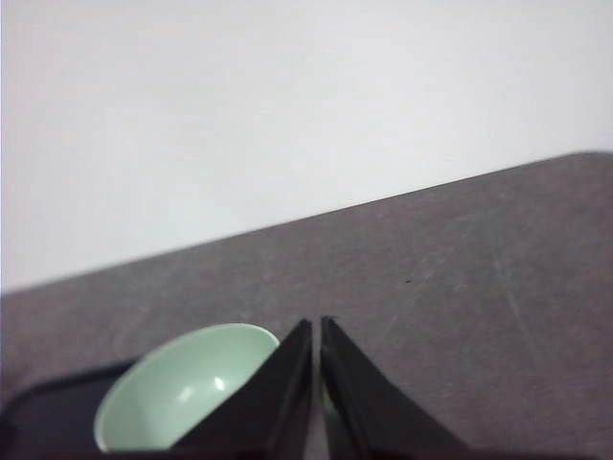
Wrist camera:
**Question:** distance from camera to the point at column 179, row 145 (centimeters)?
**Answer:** Roughly 70 cm

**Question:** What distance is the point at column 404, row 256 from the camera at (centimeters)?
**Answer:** Roughly 53 cm

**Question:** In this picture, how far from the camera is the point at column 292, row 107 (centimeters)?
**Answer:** Roughly 68 cm

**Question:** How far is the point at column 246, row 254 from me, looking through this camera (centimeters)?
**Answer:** Roughly 66 cm

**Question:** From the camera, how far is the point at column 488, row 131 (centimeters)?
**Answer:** Roughly 70 cm

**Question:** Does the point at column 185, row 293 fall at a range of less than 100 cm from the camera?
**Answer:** Yep

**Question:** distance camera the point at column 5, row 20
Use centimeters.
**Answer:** Roughly 63 cm

